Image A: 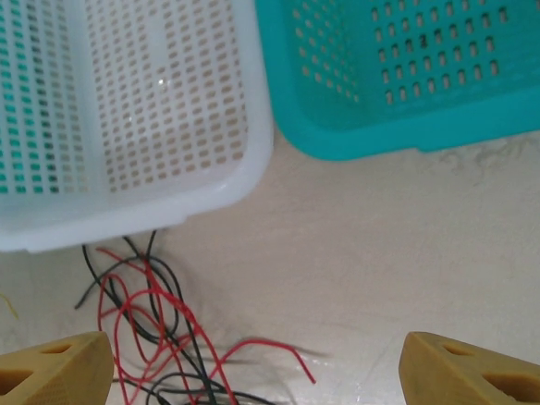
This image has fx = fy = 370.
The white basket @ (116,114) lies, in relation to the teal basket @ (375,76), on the left side of it in the image.
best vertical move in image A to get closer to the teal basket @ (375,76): up
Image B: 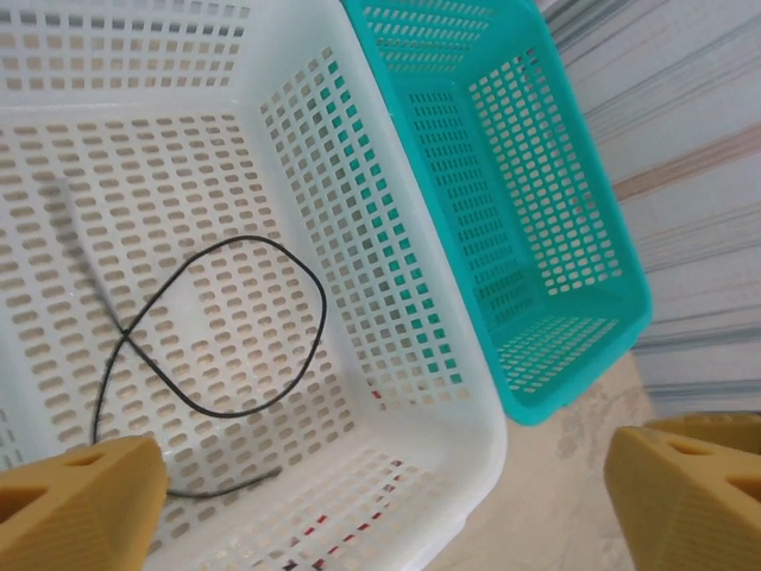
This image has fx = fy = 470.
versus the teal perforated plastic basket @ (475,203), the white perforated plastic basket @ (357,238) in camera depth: closer
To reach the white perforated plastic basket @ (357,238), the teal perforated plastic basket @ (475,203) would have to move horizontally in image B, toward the left.
